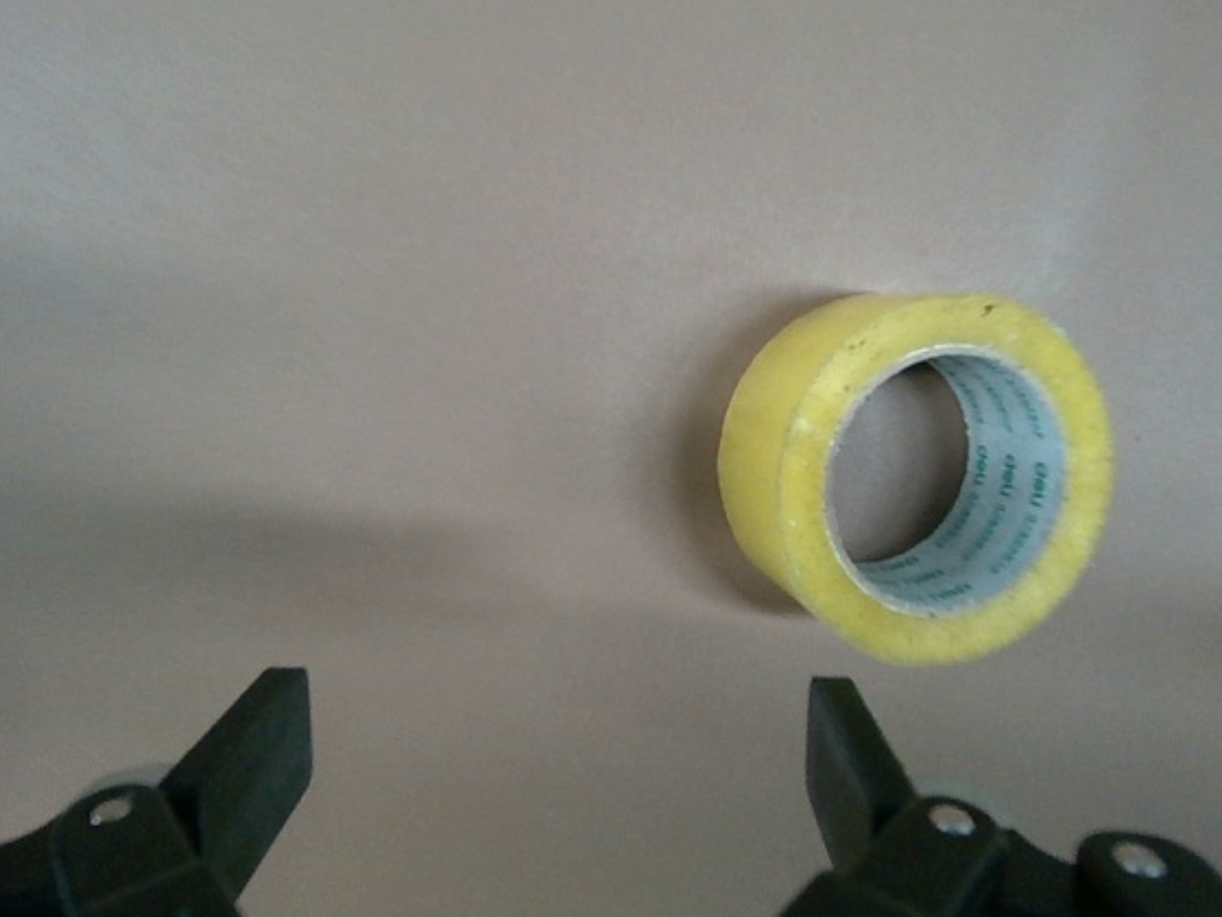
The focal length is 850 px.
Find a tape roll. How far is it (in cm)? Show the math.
Pixel: (1011, 546)
Edge pixels: (721, 479), (1111, 479)
Span in pixels = 1111 - 721 = 390 px
Physical span ≈ 11.4 cm
Depth = focal length × physical span / span in pixels = 850 × 11.4 / 390 = 24.8 cm
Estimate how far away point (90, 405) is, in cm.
23.7
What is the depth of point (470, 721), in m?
0.266
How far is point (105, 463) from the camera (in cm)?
23.9
